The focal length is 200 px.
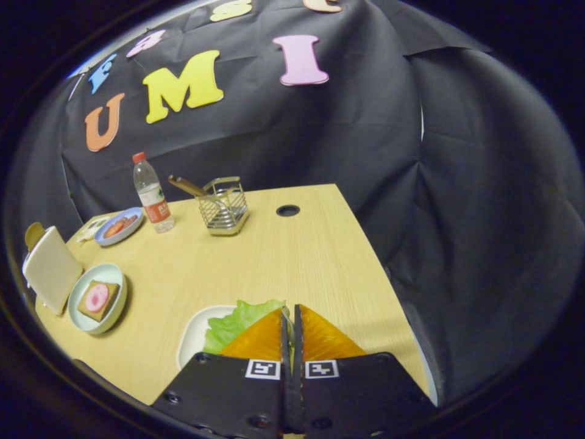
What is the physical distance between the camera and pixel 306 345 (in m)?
0.09

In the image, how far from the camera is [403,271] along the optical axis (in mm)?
814

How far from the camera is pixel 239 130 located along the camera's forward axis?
0.61 m

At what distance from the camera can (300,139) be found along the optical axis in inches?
25.30

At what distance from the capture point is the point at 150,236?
1.434 feet

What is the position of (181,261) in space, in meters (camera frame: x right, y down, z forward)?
(-0.217, 0.094, 0.332)

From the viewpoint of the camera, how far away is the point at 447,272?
0.51 meters

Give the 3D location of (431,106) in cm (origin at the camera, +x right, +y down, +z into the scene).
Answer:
(46.5, -44.4, 41.7)

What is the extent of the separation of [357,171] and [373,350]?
68.2cm

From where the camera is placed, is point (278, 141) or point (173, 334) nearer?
point (173, 334)

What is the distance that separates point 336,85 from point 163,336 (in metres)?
0.87

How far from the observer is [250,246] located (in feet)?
1.17

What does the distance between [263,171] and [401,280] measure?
854mm

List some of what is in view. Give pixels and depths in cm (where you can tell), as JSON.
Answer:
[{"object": "water bottle", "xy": [152, 194]}, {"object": "brown slice", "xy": [33, 233]}, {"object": "leafy greens", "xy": [238, 322]}, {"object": "wire basket", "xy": [222, 210]}, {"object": "white toaster", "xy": [50, 268]}, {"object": "white tray", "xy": [192, 341], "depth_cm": 16.8}]

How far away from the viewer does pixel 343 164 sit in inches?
27.18

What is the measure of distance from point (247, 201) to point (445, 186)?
63.7 cm

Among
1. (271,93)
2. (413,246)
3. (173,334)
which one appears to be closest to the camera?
(173,334)

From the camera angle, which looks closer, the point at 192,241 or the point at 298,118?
the point at 192,241
